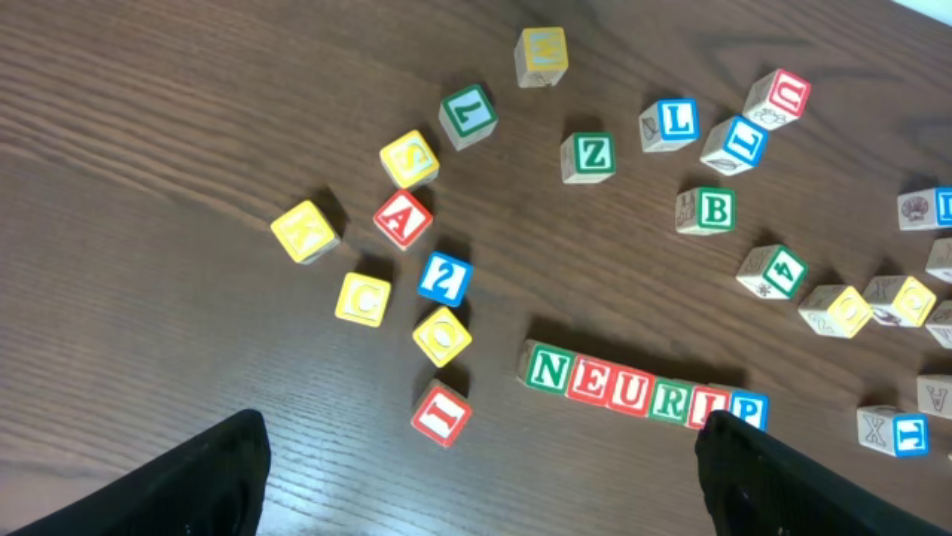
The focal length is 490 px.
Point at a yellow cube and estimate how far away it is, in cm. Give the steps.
Pixel: (441, 335)
Edges: (426, 318), (456, 353)
Size in pixels = √((456 − 426)² + (353 − 318)²) = 46 px
Real size ≈ 3.1 cm
Depth = focal length × real size ÷ size in pixels = 490 × 3.1 ÷ 46 = 33.0 cm
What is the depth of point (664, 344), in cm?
37.2
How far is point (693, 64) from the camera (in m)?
0.39
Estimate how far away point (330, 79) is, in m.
0.35
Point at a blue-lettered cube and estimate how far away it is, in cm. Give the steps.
Pixel: (732, 154)
Edges: (709, 134), (760, 159)
Size in pixels = √((760 − 709)² + (159 − 134)²) = 57 px
Real size ≈ 4.1 cm
Depth = focal length × real size ÷ size in pixels = 490 × 4.1 ÷ 57 = 35.2 cm
